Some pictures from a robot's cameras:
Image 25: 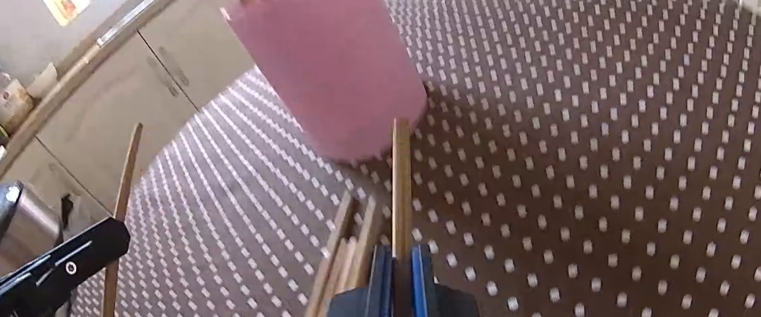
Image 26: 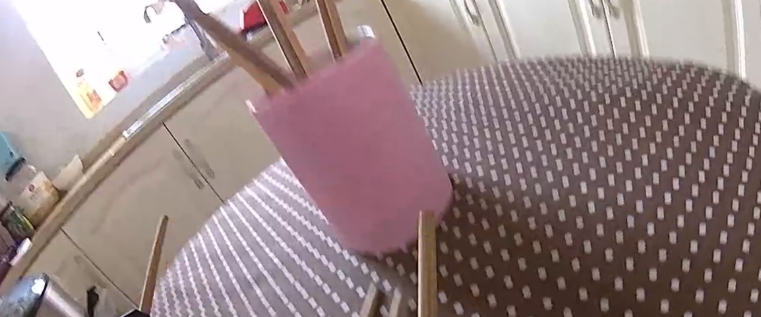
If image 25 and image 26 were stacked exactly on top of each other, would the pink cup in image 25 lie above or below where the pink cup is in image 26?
above
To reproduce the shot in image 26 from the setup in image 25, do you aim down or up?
up
